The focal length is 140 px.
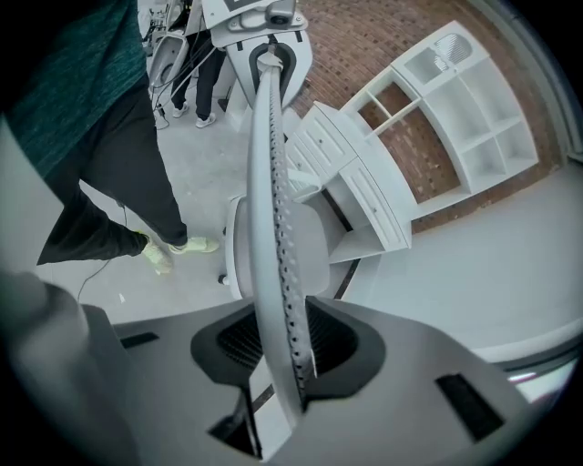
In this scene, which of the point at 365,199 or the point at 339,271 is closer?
the point at 365,199

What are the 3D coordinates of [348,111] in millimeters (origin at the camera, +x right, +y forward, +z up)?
(450, 829, 909)

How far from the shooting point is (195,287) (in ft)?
2.38

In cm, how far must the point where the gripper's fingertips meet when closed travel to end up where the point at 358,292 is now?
123.0

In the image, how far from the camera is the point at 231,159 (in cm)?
108.9

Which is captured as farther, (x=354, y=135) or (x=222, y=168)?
(x=222, y=168)

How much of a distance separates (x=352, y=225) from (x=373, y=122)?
112.3cm

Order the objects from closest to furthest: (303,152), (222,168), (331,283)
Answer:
(303,152) → (222,168) → (331,283)

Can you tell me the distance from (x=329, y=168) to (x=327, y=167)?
0.053 ft

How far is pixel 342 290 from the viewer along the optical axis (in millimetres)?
1210

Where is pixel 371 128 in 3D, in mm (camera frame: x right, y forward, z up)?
(685, 915, 845)

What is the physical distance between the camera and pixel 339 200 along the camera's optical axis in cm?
155.6

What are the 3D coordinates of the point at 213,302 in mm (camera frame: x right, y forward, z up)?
(-499, 754, -486)

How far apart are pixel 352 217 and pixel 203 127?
1.87 meters

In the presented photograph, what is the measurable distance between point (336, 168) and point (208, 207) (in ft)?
2.95

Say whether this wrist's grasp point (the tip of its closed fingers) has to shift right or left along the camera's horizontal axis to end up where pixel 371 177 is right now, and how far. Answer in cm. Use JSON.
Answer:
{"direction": "right", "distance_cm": 44.1}

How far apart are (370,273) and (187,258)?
1.50 metres

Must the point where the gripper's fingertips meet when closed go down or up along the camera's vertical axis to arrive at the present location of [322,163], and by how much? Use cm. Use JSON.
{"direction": "up", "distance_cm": 45.2}

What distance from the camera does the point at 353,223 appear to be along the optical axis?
61.58 inches

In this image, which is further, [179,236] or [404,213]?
[404,213]

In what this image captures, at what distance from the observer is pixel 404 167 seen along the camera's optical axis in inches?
37.44

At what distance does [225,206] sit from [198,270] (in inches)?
19.42

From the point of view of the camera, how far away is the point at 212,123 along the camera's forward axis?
1.09m

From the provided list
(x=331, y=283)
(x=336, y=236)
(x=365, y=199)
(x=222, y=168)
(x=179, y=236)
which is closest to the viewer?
(x=179, y=236)

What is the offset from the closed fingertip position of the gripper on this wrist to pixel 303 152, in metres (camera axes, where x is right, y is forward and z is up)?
(0.092, 0.723, 0.548)

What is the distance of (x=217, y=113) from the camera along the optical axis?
1.15m

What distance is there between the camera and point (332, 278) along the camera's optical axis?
4.224ft
